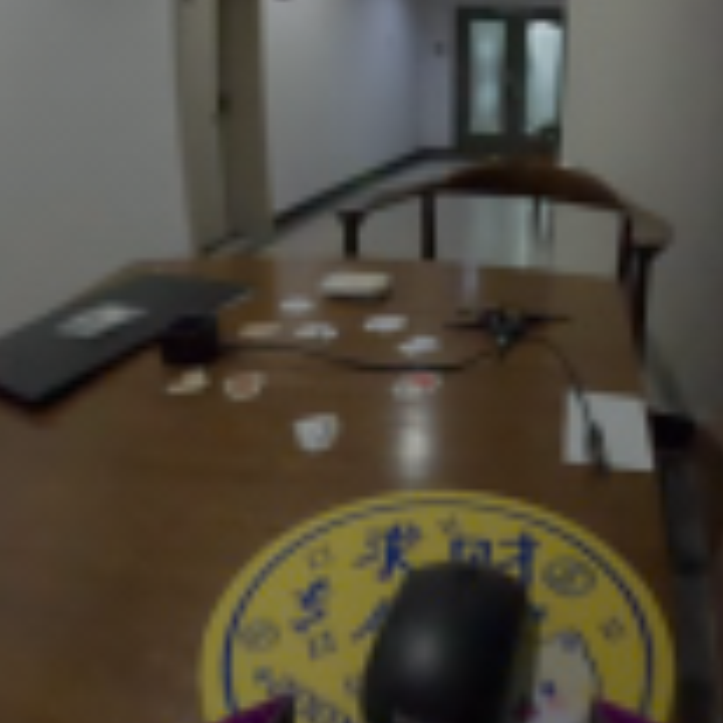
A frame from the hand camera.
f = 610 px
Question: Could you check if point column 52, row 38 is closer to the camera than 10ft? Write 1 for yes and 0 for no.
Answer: 1

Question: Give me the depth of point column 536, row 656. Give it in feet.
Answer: 0.8

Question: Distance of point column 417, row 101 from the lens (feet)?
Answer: 22.3

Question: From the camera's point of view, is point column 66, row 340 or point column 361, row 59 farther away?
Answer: point column 361, row 59

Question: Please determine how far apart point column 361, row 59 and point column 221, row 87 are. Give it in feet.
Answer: 6.2

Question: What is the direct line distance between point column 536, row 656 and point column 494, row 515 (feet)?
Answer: 0.3

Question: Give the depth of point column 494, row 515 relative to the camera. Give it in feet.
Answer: 1.1

